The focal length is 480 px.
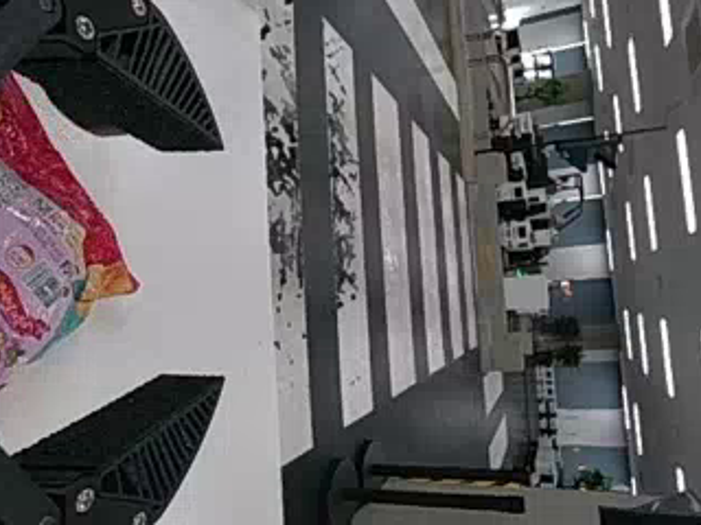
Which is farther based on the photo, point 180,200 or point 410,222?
point 410,222

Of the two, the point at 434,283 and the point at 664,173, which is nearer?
the point at 434,283

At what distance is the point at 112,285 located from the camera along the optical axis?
1.246 ft

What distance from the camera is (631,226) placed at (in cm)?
919.0

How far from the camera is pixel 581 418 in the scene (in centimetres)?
1342.0

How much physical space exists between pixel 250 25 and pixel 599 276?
574.95 inches

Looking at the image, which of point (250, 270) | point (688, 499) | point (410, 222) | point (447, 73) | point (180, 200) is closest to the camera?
point (180, 200)

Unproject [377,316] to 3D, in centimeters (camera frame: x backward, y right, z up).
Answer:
(-305.2, 18.0, -34.4)

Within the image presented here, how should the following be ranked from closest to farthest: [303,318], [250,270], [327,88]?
1. [250,270]
2. [303,318]
3. [327,88]

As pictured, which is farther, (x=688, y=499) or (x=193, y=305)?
(x=688, y=499)

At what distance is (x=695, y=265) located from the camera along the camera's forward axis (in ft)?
17.69

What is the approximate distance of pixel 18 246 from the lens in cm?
30.3

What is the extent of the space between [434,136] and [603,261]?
10499mm

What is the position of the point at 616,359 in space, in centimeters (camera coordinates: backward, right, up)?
(-1313.5, 768.9, -282.4)

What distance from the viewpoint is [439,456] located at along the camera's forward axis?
4057 mm

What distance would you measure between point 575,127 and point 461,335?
10.35 meters

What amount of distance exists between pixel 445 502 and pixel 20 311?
2.15 metres

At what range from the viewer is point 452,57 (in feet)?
20.73

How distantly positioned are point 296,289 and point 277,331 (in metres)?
0.24

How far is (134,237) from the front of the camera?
0.46 metres

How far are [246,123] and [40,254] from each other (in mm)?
368

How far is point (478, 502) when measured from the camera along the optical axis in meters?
2.02

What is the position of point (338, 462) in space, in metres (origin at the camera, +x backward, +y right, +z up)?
(-2.337, -0.055, -0.981)
